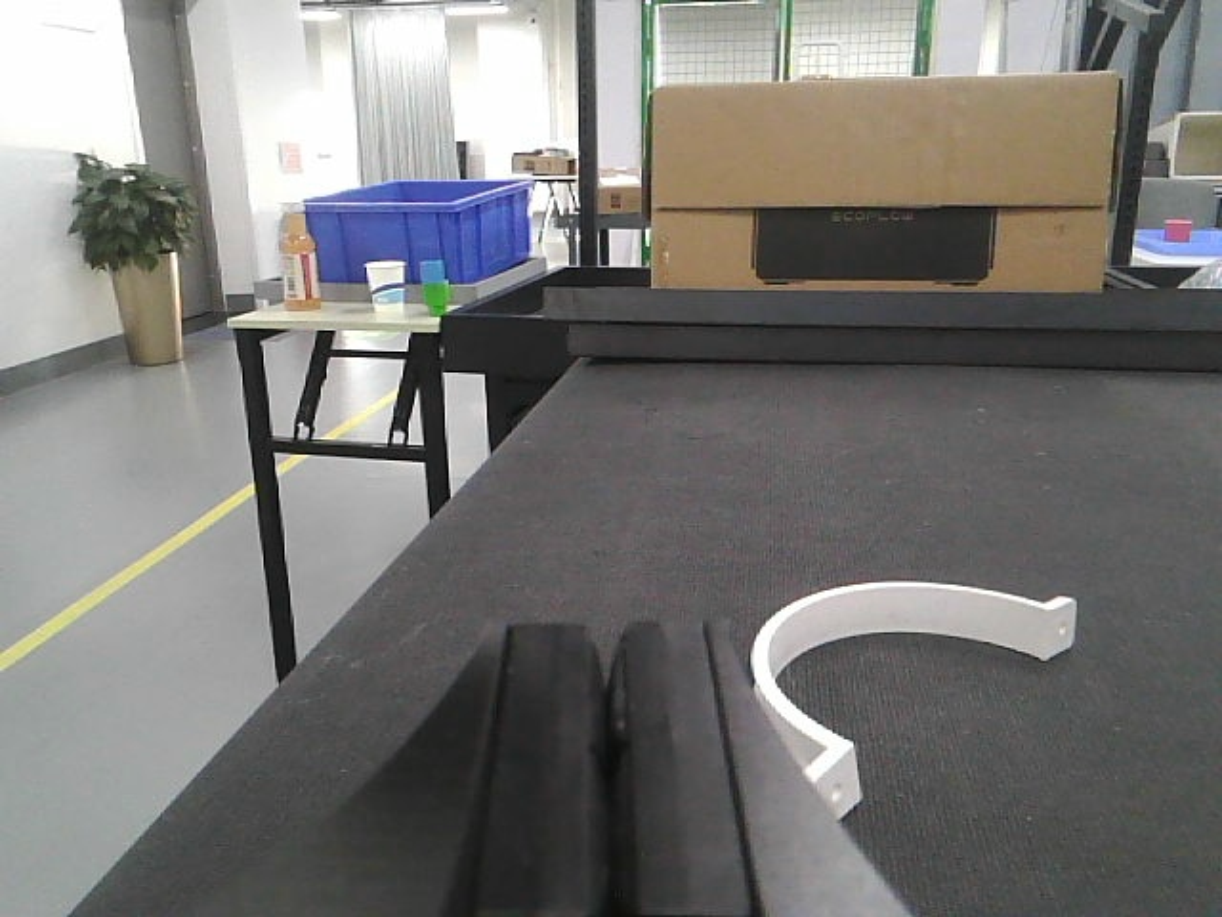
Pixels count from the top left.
(1) To centre the white cup in the next shot, should the wrist yaw right or left?
Solution: left
(2) Viewed in portrait after a clockwise quarter-turn, does the white cup lie toward the top or bottom?
Solution: top
